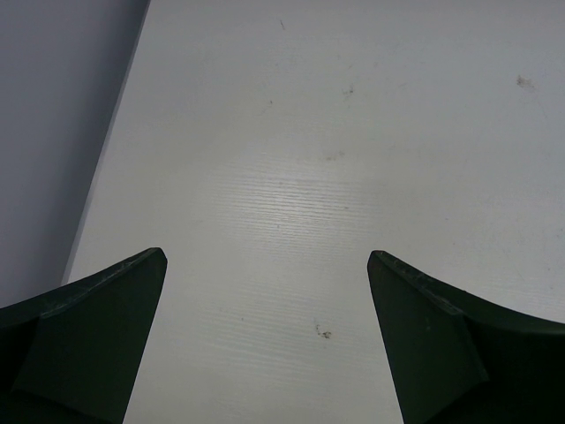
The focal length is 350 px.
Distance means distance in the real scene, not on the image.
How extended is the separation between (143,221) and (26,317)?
328 millimetres

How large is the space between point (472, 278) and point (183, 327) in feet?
0.952

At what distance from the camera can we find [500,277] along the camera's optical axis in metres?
0.328

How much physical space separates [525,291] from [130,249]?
40.3 centimetres

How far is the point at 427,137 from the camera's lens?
14.76 inches

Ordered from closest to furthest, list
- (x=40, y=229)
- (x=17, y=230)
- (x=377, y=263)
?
(x=377, y=263) → (x=17, y=230) → (x=40, y=229)

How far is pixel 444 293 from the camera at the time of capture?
0.307ft

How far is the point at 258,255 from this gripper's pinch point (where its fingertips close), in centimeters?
21.3

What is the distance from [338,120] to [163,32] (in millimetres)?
272

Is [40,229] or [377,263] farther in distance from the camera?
[40,229]

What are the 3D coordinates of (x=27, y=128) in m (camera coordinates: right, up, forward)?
(-0.268, 0.095, 0.363)

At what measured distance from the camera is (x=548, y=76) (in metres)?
0.378

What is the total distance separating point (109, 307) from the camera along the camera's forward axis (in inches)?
4.05

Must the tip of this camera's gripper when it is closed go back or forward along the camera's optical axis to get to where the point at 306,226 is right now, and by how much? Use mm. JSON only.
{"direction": "forward", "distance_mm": 214}

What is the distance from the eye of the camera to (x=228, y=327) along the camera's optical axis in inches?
13.57

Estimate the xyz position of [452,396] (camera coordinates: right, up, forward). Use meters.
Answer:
(0.040, -0.041, 0.079)

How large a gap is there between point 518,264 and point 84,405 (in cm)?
37.1

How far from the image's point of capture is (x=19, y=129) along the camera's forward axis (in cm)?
35.5

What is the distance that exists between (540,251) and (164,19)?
1.730ft

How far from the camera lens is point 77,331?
8.6 cm

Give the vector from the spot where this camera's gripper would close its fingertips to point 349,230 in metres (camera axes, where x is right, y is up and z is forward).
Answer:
(0.078, 0.003, 0.208)

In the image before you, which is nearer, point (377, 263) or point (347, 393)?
point (377, 263)

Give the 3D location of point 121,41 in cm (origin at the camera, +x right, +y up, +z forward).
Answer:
(-22.2, 24.7, 48.0)

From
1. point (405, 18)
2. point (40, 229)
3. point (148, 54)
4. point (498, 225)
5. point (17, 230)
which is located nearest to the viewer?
point (498, 225)

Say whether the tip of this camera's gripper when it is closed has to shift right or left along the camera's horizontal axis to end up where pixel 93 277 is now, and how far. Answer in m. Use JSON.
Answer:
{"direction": "left", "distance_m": 0.053}

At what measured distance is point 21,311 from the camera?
8.0 cm
